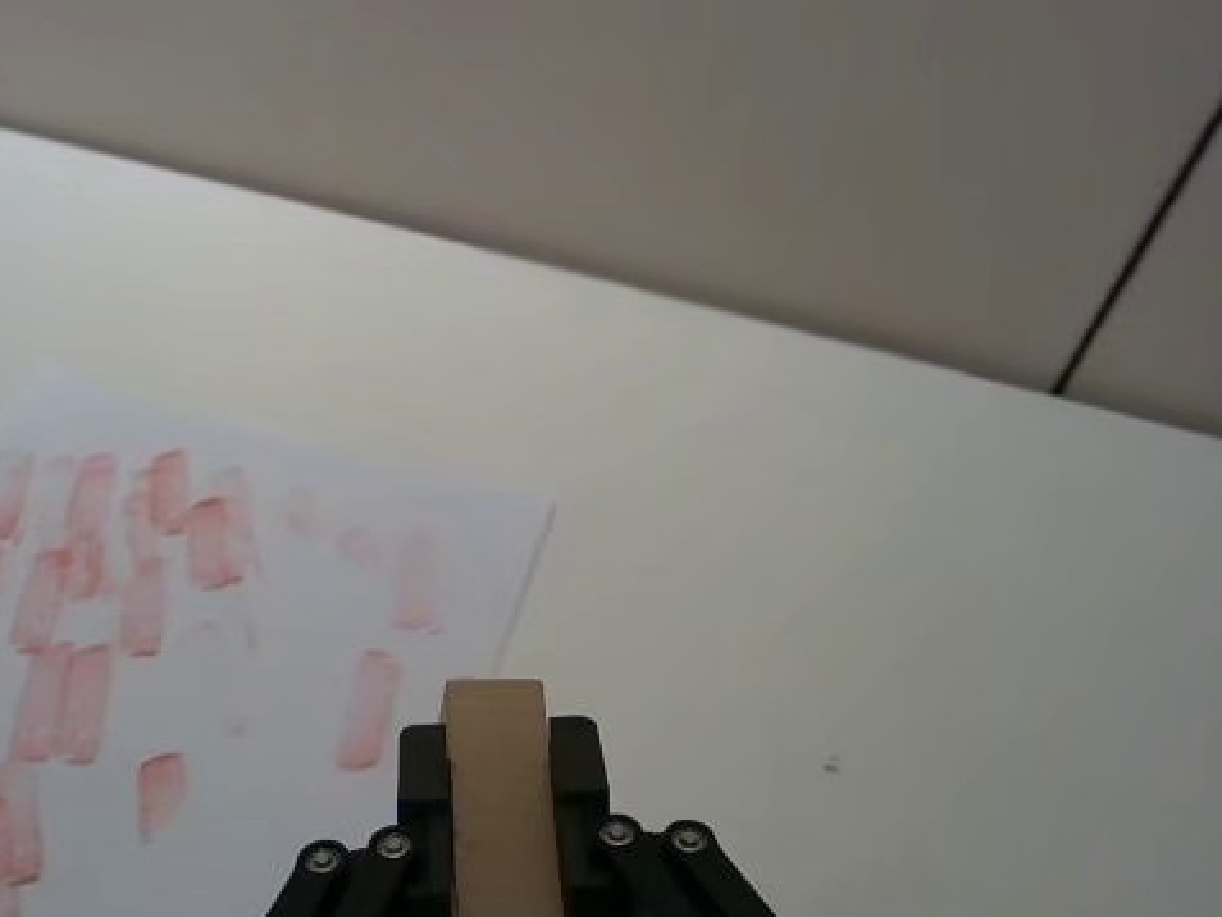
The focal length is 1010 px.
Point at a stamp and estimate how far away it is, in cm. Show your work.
Pixel: (500, 838)
Edge pixels: (454, 821), (553, 817)
Apparent size = √((553 − 454)² + (821 − 817)²) = 99 px
Real size ≈ 1.6 cm
Depth = focal length × real size / apparent size = 1010 × 1.6 / 99 = 16.3 cm
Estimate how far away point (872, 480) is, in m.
0.383
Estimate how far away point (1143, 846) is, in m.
0.293
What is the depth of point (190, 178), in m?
0.497
